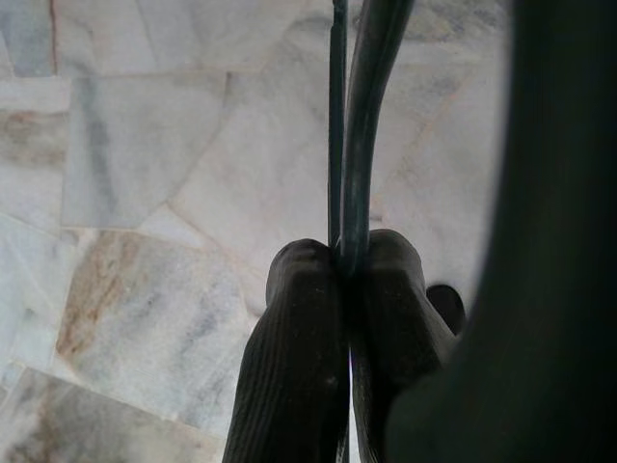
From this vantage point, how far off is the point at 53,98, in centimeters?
Approximately 84 centimeters.
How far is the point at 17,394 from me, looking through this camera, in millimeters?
Approximately 813 millimeters.
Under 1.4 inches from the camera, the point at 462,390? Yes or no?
No.
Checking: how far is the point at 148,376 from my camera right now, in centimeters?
Approximately 75 centimeters.
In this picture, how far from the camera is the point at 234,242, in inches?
Approximately 29 inches.
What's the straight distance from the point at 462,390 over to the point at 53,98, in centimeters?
Approximately 102 centimeters.
